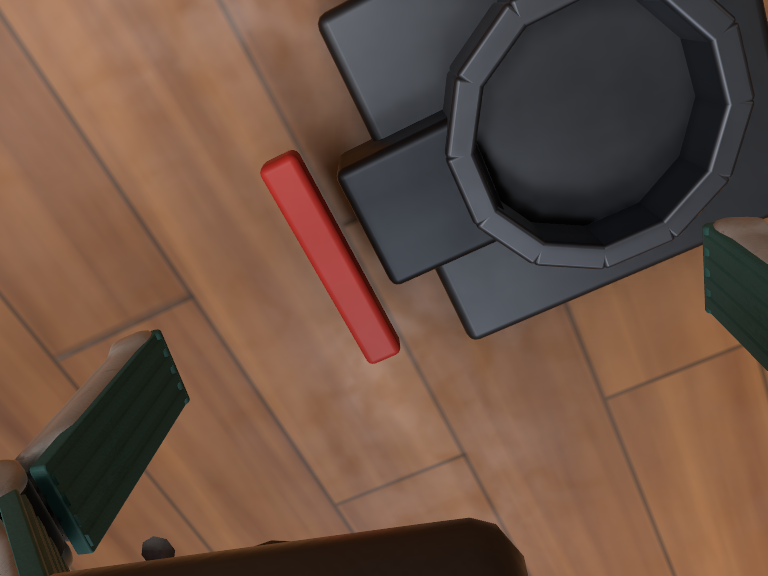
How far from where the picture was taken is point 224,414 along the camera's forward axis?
1.087ft

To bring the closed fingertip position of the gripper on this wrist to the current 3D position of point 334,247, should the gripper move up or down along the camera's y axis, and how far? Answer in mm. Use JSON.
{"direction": "up", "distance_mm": 23}

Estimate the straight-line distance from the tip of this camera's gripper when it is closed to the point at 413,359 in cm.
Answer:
15.1

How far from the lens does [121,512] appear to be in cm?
35.7

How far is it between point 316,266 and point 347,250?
0.013m

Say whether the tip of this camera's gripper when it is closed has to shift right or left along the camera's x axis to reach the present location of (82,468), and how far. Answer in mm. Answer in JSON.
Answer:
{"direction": "left", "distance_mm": 75}

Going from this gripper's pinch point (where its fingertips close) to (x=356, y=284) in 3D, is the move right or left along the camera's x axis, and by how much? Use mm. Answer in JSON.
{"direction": "left", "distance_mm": 21}

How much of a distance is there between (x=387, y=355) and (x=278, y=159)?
8.7 centimetres

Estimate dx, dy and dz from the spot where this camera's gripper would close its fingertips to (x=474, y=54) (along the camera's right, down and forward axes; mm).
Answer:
(21, -90, 51)

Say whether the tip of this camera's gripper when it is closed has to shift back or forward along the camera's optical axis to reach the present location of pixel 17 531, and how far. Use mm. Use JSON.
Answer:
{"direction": "back", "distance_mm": 64}

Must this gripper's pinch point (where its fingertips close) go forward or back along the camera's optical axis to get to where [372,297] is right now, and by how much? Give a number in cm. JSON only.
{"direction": "forward", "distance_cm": 7.2}

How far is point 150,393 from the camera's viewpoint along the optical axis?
166mm

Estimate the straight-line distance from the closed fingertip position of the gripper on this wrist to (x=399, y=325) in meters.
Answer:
0.140

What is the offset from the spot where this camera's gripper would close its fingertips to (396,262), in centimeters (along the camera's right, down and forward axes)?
(-0.6, -1.9, 8.8)

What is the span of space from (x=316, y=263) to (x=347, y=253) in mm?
12

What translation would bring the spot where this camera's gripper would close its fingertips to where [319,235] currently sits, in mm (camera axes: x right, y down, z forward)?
(-34, -27, 59)

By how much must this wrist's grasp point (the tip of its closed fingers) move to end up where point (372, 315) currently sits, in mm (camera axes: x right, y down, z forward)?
(-15, 3, 73)

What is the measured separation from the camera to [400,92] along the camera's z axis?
253 mm

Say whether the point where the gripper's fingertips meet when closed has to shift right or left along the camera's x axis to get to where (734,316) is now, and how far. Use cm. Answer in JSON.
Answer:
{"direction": "right", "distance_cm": 7.1}

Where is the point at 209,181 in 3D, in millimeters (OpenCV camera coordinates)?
(-77, -47, 280)
